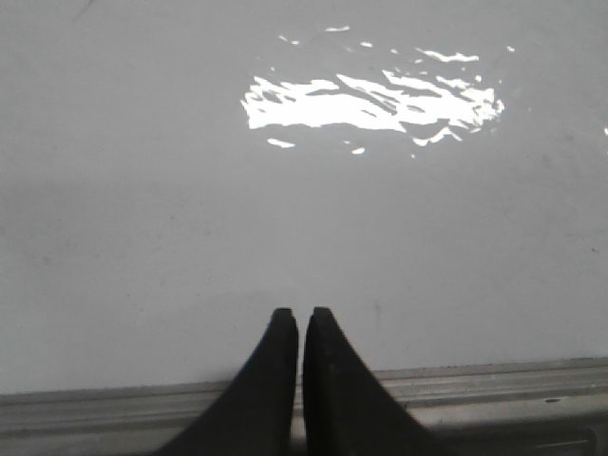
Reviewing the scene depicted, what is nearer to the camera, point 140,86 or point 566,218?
point 140,86

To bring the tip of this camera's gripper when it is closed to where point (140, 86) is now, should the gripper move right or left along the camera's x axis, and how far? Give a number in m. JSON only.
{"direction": "left", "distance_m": 0.062}

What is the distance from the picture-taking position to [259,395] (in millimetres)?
76

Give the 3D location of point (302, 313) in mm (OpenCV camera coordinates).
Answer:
(-1, 41, 184)

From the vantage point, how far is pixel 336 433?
0.217 ft

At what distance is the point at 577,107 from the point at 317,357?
0.191m

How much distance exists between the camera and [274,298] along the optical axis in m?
0.182

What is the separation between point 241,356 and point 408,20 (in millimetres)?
158

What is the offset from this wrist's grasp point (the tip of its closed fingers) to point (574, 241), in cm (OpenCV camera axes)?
(11.8, -1.9, 9.1)

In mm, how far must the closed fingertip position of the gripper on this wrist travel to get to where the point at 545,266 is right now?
136

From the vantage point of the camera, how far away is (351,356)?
3.54 inches

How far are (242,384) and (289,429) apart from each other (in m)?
0.015

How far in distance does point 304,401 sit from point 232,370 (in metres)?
0.081

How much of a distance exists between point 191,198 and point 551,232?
0.154 meters

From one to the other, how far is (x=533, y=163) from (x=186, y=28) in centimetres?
15.8

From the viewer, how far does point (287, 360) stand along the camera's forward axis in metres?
0.089

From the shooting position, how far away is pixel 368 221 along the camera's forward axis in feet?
0.630

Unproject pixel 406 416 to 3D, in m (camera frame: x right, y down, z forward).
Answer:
(0.015, 0.031, 0.070)

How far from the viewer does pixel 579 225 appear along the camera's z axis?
0.684ft

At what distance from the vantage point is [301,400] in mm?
105

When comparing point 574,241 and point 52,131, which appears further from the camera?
point 574,241

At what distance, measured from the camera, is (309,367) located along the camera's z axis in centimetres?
9.9

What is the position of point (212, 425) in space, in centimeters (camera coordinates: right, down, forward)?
(-1.3, 3.1, 6.7)
